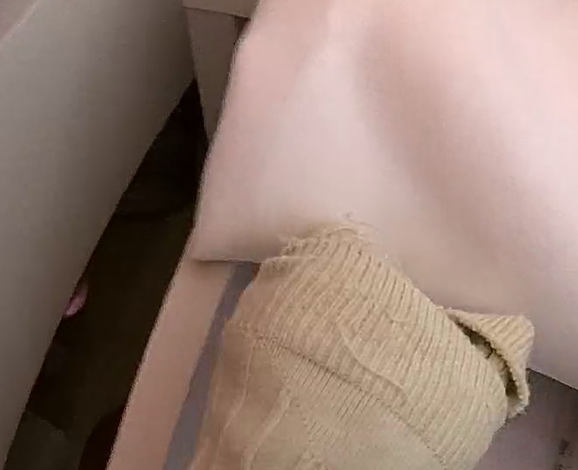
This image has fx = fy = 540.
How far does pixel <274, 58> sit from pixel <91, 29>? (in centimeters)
8.8 centimeters
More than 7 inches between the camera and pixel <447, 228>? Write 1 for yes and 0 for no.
0
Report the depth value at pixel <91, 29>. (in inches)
7.2 inches
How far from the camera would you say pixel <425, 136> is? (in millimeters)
132 millimeters
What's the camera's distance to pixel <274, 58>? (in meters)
0.139 meters
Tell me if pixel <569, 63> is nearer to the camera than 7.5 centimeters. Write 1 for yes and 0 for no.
0
